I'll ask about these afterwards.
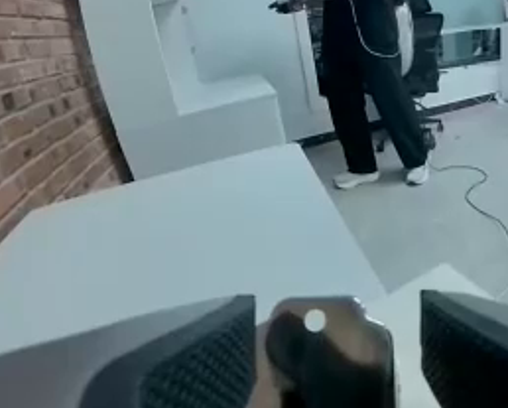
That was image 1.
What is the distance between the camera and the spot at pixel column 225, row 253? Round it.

approximately 35 centimetres

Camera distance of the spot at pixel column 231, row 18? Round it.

approximately 204 centimetres

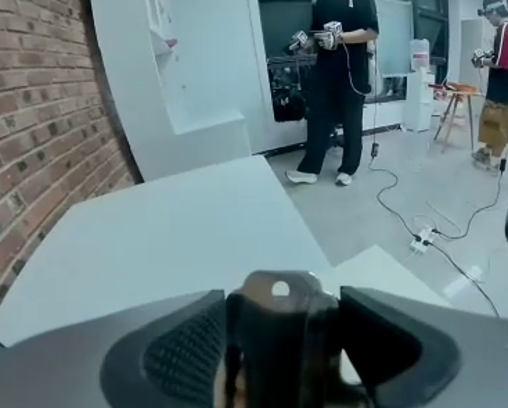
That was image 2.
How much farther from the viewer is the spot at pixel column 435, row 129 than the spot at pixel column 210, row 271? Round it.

approximately 204 centimetres

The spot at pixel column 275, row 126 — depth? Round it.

approximately 241 centimetres

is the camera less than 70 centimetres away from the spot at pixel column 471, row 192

no

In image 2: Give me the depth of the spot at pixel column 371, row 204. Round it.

approximately 142 centimetres

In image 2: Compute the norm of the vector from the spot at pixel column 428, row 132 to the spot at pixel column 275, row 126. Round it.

approximately 226 centimetres

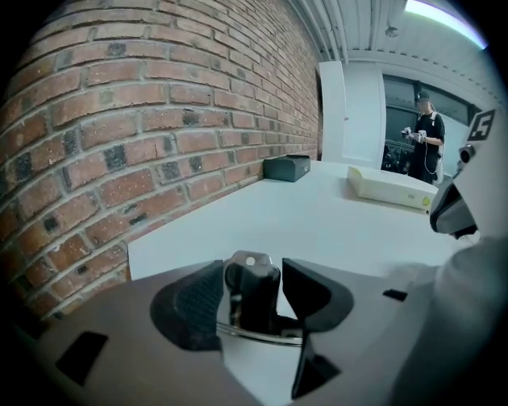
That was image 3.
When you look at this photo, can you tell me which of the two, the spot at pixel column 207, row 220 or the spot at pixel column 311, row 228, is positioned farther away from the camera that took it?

the spot at pixel column 207, row 220

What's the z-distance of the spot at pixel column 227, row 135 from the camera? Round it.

approximately 33 centimetres

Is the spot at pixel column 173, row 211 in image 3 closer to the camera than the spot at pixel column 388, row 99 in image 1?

yes

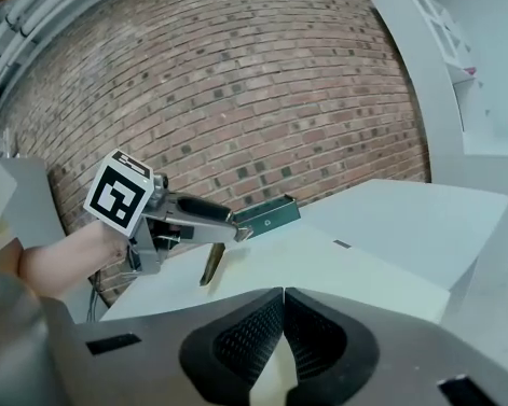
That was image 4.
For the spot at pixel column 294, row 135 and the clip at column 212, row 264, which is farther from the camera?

the spot at pixel column 294, row 135

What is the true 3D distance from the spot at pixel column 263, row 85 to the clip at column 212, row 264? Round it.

approximately 72 centimetres

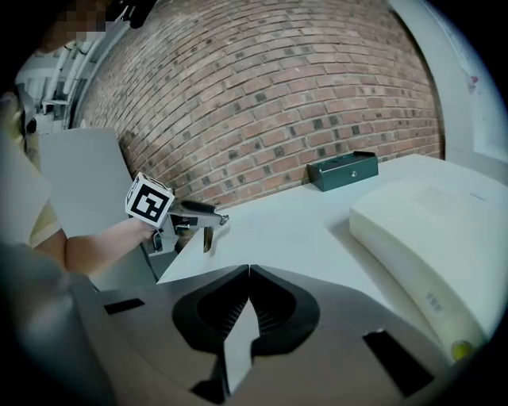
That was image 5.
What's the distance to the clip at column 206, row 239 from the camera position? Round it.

approximately 28 centimetres

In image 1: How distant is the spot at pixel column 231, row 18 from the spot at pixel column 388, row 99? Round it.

approximately 141 centimetres

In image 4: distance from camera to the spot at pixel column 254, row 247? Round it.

approximately 50 centimetres

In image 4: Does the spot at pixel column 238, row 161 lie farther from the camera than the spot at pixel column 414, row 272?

yes

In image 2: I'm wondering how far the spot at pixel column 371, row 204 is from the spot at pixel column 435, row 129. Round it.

approximately 230 centimetres

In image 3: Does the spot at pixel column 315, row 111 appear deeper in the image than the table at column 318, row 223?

yes

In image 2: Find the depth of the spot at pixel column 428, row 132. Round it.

approximately 230 centimetres

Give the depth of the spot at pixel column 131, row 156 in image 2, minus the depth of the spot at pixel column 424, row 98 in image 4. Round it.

59 centimetres

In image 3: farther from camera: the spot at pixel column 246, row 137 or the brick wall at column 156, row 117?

the spot at pixel column 246, row 137

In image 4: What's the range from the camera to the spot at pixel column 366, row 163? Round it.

approximately 71 centimetres

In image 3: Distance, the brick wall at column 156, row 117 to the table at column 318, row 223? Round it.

approximately 39 centimetres

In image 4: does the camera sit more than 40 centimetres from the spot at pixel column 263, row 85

yes

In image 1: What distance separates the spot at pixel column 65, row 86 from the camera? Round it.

approximately 89 centimetres

